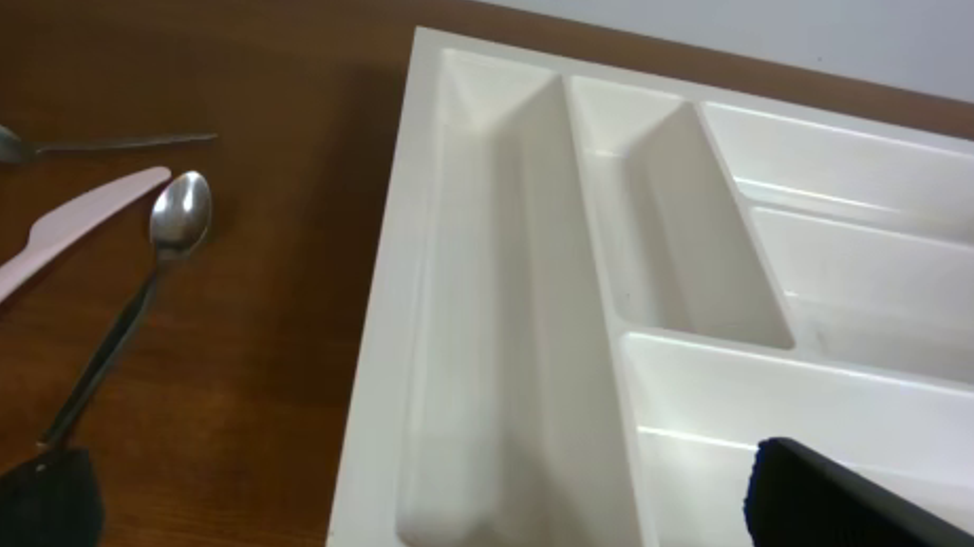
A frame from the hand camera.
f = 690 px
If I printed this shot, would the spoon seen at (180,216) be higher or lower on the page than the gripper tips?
In the shot, the spoon seen at (180,216) appears higher than the gripper tips.
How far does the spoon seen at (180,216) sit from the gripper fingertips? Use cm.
24.3 cm in a straight line.
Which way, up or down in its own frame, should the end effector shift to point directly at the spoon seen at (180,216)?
In the gripper frame, the vertical direction toward the spoon seen at (180,216) is down.
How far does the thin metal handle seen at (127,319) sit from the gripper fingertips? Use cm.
22.0 cm in a straight line.
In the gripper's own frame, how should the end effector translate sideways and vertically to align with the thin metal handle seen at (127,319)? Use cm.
It's 12.2 cm to the left and 8.1 cm down in the gripper's frame.
